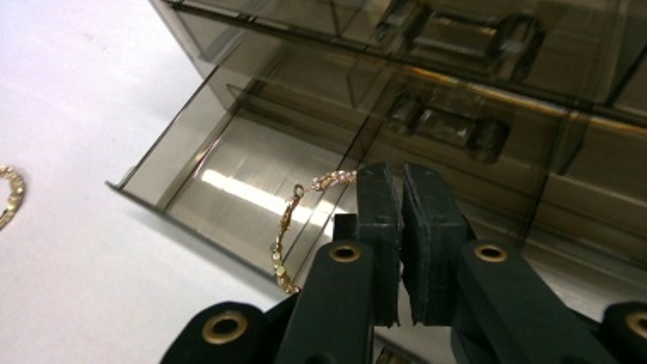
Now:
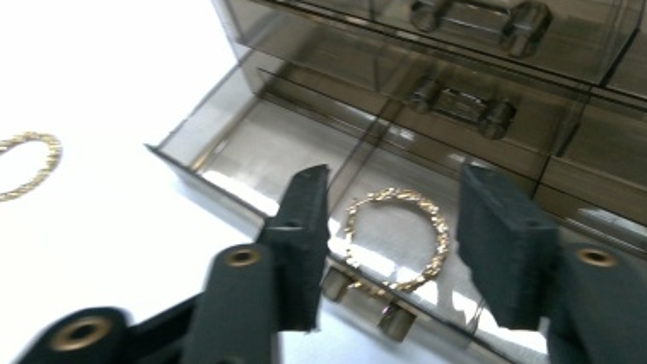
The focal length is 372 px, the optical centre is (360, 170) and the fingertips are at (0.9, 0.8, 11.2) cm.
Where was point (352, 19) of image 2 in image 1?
[317, 36]
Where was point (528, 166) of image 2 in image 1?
[527, 185]
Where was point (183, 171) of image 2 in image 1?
[151, 211]
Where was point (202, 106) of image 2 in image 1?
[166, 135]
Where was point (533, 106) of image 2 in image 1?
[527, 125]
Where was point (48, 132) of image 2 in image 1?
[11, 165]
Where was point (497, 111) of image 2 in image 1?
[487, 134]
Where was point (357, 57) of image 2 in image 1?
[329, 74]
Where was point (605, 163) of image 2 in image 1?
[607, 180]
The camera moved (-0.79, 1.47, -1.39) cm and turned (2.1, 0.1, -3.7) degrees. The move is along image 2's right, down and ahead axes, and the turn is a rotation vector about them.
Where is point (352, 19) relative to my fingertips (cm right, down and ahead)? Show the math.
Same point in image 1: (317, 36)
Lens distortion: small
Corrected for the turn = (317, 36) rotated by (-2.1, -0.1, 3.7) degrees = (325, 49)
Shift in y = 49 - 19 = 30 px
Pixels from centre = 49 - 170 = -121 px
Depth = (focal length * move down - pixels from centre * move ahead) / shift = (372 * 1.47 - (-121) * (-1.39)) / 30 = (546.84 - 168.19) / 30 = 378.65 / 30 = 12.6 cm
Right of the camera = (x - centre x) * depth / focal length = (352 - 360) * 12.6 / 372 = -0.3 cm
Down from the camera = (y - centre y) * depth / focal length = (19 - 170) * 12.6 / 372 = -5.1 cm
From the fingertips = (right, down, depth) - fingertips = (-0.3, -5.1, 12.6) - (0.9, 0.8, 11.2) = (-1.2, -5.9, 1.4) cm
Between the fingers? no
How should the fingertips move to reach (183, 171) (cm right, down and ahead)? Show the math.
Same point in image 1: (151, 211)
Lens distortion: small
Corrected for the turn = (151, 211) rotated by (-2.1, -0.1, 3.7) degrees = (147, 211)
Shift in y = 211 - 171 = 40 px
Pixels from centre = 211 - 170 = 41 px
Depth = (focal length * move down - pixels from centre * move ahead) / shift = (372 * 1.47 - 41 * (-1.39)) / 40 = (546.84 - (-56.99)) / 40 = 603.83 / 40 = 15.1 cm
Right of the camera = (x - centre x) * depth / focal length = (183 - 360) * 15.1 / 372 = -7.2 cm
Down from the camera = (y - centre y) * depth / focal length = (171 - 170) * 15.1 / 372 = 0.0 cm
From the fingertips = (right, down, depth) - fingertips = (-7.2, 0.0, 15.1) - (0.9, 0.8, 11.2) = (-8.1, -0.8, 3.9) cm
Between the fingers? no
